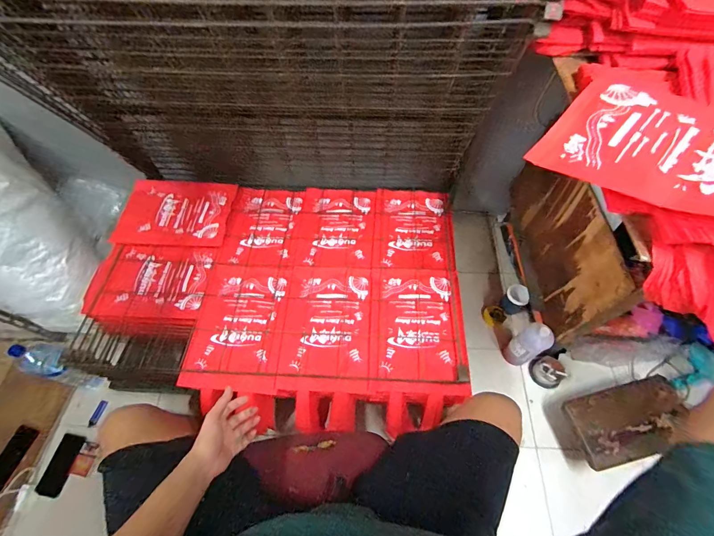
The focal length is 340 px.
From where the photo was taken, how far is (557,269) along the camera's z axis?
1070 millimetres

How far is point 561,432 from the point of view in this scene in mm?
1044

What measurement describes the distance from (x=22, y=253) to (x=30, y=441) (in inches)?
25.54

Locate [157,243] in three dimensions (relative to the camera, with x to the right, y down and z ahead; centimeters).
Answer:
(-66.1, -8.0, 113.2)

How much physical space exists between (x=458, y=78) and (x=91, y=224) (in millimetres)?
1504

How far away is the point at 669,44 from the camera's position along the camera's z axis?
0.65 metres

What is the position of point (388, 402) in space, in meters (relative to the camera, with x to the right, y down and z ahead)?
(0.082, 0.352, 0.892)

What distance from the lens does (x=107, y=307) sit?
1.04m

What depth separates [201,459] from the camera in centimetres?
53.8

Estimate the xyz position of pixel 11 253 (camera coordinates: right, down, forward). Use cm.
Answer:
(-117.7, -5.1, 116.6)

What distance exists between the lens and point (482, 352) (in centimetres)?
125.0

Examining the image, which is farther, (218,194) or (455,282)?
(218,194)

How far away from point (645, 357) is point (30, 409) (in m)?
2.19

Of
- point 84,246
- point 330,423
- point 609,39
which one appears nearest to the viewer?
point 609,39

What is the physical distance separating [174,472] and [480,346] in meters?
1.04

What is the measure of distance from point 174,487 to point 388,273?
2.348ft

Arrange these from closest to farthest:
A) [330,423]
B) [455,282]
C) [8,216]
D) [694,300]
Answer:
[694,300] → [330,423] → [455,282] → [8,216]

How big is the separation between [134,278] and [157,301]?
0.426 feet

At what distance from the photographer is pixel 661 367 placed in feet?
3.98

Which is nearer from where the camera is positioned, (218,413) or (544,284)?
(218,413)

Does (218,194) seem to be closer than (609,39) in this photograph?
No

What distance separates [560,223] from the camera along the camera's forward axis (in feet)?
3.43

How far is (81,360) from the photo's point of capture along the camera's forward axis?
1021mm
